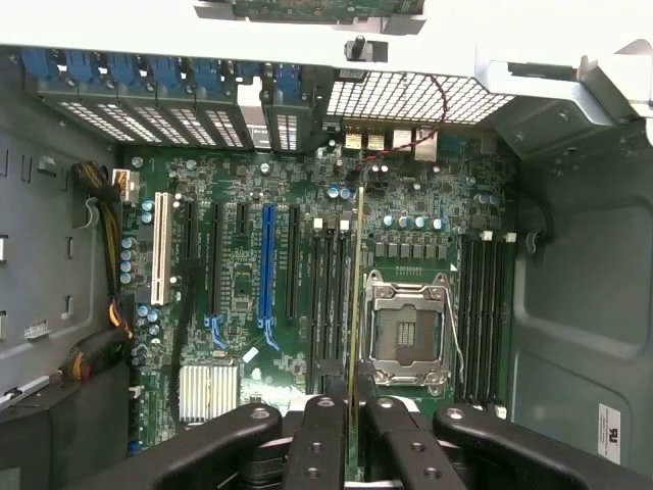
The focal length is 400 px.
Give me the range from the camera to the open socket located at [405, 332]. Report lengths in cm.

about 33.2 centimeters

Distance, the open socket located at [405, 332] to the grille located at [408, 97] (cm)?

about 18.3 centimeters

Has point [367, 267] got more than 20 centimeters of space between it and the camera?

yes

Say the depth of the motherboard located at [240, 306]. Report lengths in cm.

about 32.5 centimeters

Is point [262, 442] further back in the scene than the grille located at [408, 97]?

no

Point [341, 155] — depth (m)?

about 0.329 meters

